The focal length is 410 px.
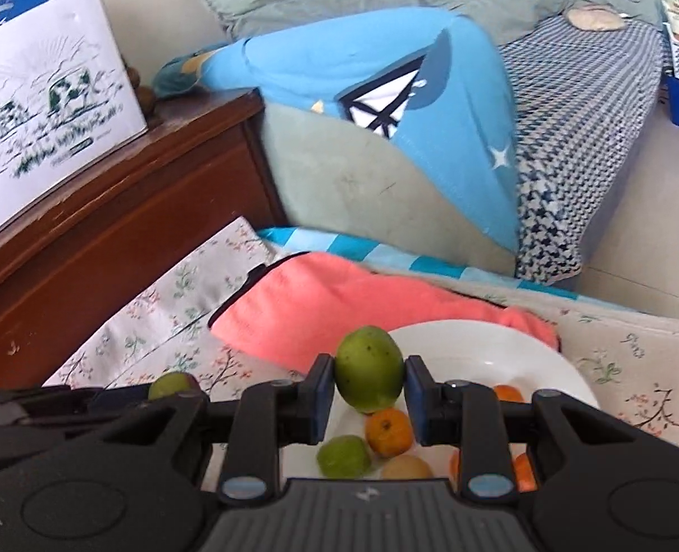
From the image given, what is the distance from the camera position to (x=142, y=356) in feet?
1.341

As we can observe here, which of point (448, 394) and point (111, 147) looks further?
point (111, 147)

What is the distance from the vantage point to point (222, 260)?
479 millimetres

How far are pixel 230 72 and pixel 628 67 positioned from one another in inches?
37.13

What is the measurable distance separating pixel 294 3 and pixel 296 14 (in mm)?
30

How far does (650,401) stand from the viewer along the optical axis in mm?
224

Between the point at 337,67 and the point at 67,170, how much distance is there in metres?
0.313

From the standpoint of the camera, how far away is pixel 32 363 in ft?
1.190

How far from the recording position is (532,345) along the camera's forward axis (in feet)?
0.899

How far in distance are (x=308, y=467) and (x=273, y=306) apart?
0.522ft

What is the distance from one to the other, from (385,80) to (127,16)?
0.638 m

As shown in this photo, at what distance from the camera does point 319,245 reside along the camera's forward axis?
0.494m

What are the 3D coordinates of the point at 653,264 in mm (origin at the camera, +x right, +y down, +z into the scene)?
(685, -22, 729)

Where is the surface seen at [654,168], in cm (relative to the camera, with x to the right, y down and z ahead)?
(97.4, -33.3, 100.1)

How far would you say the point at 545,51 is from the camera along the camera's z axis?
854 millimetres

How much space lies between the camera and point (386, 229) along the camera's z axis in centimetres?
45.7

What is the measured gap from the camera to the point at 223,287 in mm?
465

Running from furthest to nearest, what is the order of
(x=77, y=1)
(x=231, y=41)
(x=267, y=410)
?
(x=231, y=41), (x=77, y=1), (x=267, y=410)

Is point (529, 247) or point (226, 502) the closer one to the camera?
point (226, 502)

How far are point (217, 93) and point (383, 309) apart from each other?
0.383 m

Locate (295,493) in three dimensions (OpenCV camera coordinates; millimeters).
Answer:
(-7, 32, 56)

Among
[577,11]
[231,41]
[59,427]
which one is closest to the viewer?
[59,427]

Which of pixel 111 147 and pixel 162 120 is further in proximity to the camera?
pixel 162 120
